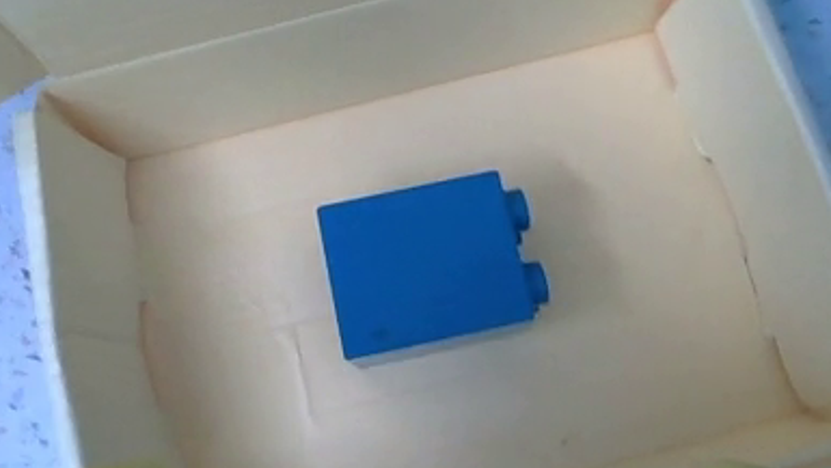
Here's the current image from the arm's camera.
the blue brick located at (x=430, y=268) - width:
4.0 cm
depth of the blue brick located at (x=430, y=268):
17.2 cm
